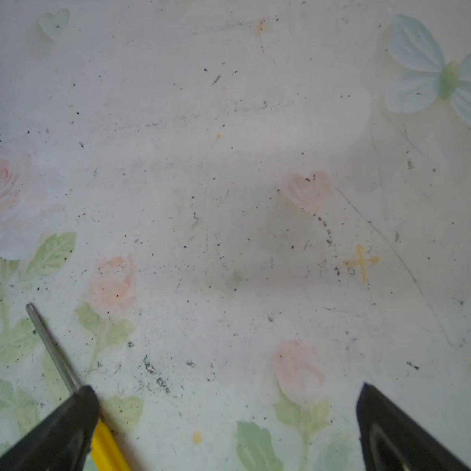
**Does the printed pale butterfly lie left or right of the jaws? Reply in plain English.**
My answer: right.

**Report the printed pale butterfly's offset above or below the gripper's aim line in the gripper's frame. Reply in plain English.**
Shift 104 mm up to line up.

